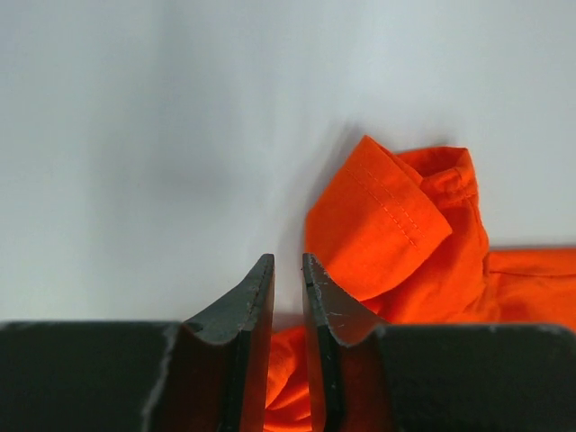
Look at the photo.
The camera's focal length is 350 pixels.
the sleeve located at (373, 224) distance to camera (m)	0.164
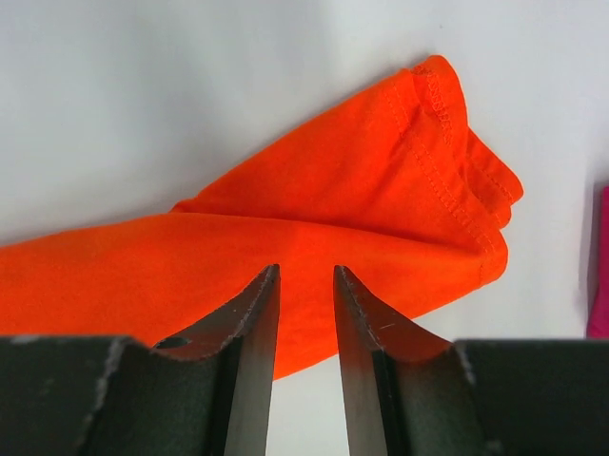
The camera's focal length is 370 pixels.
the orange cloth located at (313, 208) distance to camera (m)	0.207
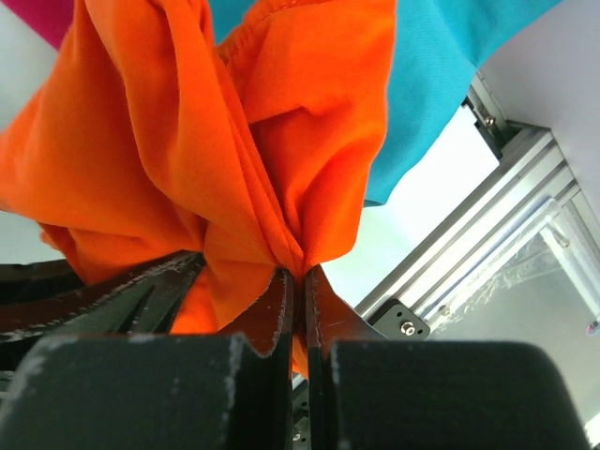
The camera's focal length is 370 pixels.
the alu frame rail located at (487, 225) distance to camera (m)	0.370
